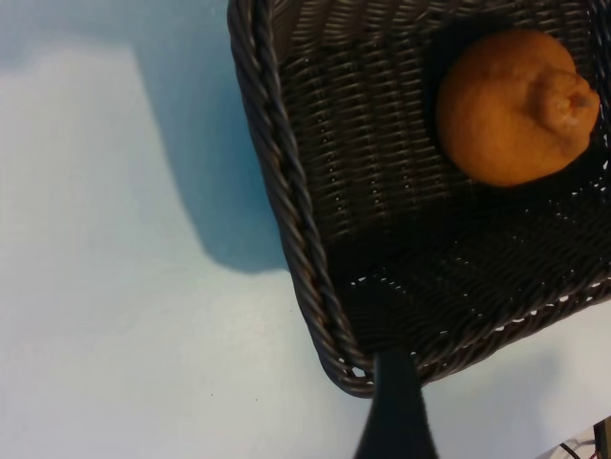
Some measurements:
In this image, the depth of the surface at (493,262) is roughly 31 cm.
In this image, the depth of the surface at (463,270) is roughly 31 cm.
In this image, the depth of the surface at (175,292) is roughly 30 cm.
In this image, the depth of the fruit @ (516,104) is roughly 28 cm.
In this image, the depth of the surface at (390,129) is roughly 31 cm.
